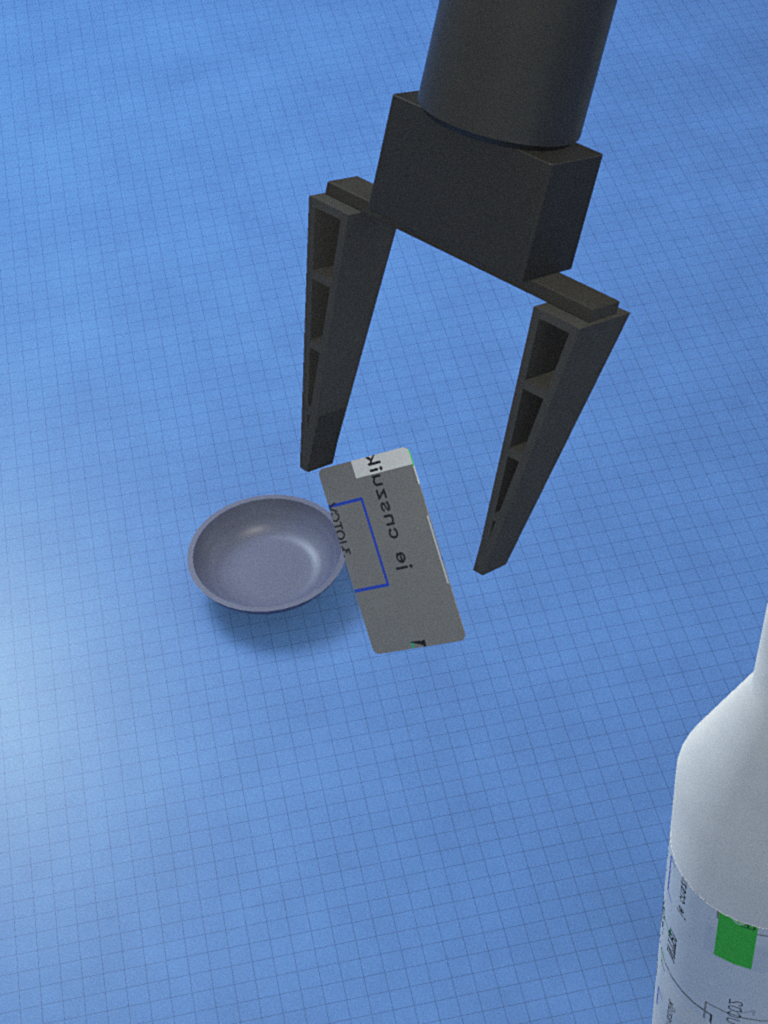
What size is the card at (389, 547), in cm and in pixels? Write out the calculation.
Physical size: about 8.5 cm
Opposite edges: (362, 458), (420, 646)
Size in the image = sqrt((420 - 362)^2 + (646 - 458)^2) = 197 px
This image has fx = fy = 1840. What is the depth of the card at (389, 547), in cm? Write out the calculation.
Depth = focal length * physical size / size in the image = 1840 * 8.5 / 197 = 79.4 cm
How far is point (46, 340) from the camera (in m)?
1.13
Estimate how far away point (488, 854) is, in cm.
85.0
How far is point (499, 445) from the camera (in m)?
1.04
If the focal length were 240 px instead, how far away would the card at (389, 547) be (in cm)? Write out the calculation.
Depth = focal length * physical size / size in the image = 240 * 8.5 / 197 = 10.4 cm
